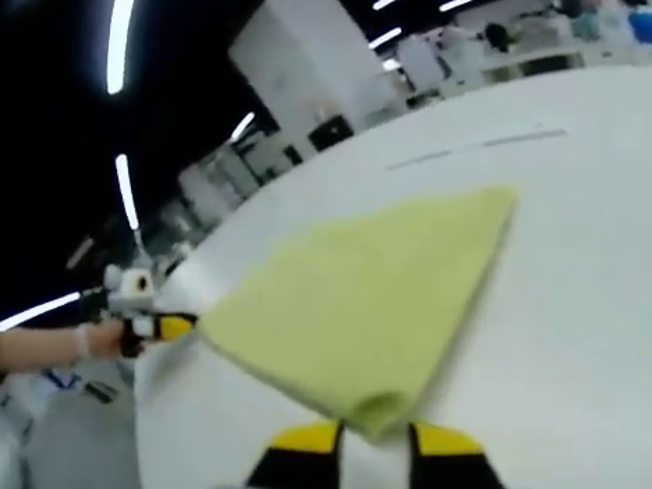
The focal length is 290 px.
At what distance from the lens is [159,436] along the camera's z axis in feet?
0.76

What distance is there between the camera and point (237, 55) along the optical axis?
114.55 inches

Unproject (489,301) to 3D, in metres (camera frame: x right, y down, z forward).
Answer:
(0.088, 0.029, 0.137)

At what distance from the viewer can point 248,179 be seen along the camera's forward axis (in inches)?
246.52

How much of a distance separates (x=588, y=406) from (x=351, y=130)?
2.94m

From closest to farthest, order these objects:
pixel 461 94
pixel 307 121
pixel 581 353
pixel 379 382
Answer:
pixel 581 353, pixel 379 382, pixel 461 94, pixel 307 121

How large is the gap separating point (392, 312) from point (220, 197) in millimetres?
6362

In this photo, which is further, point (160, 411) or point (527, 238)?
point (160, 411)

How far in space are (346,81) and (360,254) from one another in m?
2.96

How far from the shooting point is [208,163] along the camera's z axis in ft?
18.98

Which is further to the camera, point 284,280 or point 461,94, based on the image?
point 461,94

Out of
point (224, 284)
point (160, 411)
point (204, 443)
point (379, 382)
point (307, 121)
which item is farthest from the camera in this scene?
point (307, 121)

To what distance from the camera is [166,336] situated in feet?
1.21

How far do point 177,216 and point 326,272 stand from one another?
6.03 meters

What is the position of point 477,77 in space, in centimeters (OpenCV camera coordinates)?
(106.0, -132.5, 173.9)

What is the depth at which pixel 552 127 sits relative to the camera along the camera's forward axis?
26.7 centimetres

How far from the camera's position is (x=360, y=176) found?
55.1 cm

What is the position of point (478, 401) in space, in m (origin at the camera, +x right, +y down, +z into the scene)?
(0.063, 0.065, 0.097)

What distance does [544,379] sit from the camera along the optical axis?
0.08 metres

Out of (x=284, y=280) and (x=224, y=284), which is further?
(x=224, y=284)

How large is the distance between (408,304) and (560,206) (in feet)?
0.44

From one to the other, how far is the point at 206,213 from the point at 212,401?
615.3 cm

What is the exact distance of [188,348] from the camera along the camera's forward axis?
37.3 cm
